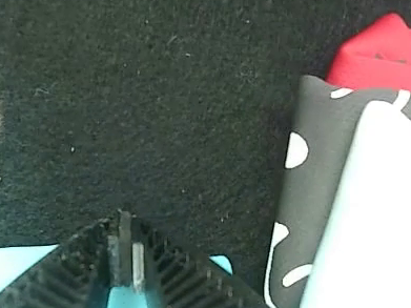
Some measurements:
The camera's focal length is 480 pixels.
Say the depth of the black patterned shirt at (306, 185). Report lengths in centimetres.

~13.9 cm.

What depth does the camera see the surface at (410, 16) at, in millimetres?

~166 mm.

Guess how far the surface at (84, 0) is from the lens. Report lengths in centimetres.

~15.2 cm.

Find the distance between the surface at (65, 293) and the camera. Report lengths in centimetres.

~9.7 cm.

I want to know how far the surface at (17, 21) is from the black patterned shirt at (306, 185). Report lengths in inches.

~4.1 in.

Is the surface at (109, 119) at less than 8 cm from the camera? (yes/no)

No.

